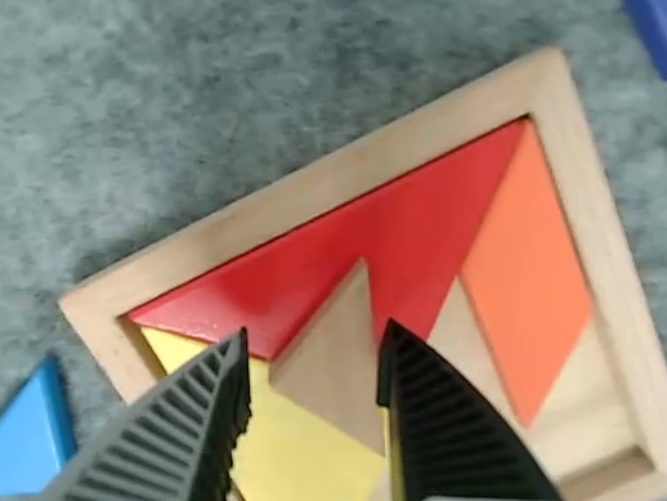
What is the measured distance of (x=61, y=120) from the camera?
11.5cm

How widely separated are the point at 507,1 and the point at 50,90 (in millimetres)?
89

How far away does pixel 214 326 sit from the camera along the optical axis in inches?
4.75

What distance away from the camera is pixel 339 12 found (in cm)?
11.2

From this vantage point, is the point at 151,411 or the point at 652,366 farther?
the point at 652,366

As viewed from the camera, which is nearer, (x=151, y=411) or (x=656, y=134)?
(x=151, y=411)

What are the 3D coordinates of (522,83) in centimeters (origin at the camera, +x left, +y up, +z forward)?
(-3.4, 3.1, 11.1)

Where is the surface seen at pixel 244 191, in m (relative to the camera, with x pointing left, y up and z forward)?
(0.019, 0.012, 0.122)

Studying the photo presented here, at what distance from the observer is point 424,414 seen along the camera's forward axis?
0.10 meters

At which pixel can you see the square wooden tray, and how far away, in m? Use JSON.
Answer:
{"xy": [313, 182], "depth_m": 0.113}

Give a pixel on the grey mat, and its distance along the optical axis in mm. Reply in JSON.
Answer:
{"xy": [95, 92], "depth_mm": 114}

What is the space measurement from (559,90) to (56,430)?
0.417 feet

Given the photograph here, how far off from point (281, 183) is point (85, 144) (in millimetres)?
41

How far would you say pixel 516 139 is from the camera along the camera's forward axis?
0.11 meters

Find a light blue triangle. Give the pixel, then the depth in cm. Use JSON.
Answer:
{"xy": [23, 433], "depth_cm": 12.8}

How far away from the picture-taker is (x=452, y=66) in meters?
0.12

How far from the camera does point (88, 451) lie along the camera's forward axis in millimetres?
86

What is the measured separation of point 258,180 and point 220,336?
0.110ft

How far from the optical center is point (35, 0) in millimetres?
108
